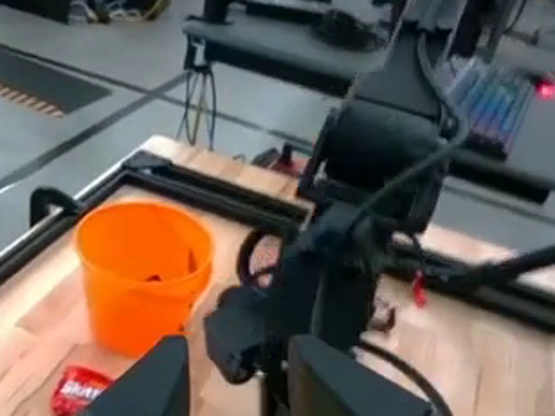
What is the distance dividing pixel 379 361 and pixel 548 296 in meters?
0.294

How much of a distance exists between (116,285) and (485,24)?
1.305 feet

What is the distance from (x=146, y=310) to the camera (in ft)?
1.824

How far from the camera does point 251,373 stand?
0.382m

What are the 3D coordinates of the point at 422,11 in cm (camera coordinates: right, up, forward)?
(10.1, 14.0, 45.1)

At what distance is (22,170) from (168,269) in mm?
2052

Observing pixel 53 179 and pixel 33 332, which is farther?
pixel 53 179

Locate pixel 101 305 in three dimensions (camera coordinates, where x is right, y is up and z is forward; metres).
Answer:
(-0.176, -0.097, 0.563)

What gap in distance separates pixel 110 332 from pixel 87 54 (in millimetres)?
3568

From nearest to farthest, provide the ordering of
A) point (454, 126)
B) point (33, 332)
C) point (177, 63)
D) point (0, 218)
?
1. point (454, 126)
2. point (33, 332)
3. point (0, 218)
4. point (177, 63)

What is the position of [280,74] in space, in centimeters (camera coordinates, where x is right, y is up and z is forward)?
(0.0, 25.6, 117.1)

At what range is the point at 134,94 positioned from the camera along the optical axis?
336.0cm

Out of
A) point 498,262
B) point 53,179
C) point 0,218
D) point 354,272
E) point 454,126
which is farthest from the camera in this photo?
point 53,179

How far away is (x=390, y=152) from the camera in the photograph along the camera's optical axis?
37.8 centimetres

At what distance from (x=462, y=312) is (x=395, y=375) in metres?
0.171

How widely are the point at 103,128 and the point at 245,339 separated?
274.4 centimetres

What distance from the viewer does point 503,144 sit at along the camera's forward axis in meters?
1.099

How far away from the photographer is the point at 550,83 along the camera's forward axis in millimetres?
1553

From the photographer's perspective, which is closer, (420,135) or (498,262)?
(420,135)

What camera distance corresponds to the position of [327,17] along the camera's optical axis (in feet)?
4.018

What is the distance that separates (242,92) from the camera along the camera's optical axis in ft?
11.910

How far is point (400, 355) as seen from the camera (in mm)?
699

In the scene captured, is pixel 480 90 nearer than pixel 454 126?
No
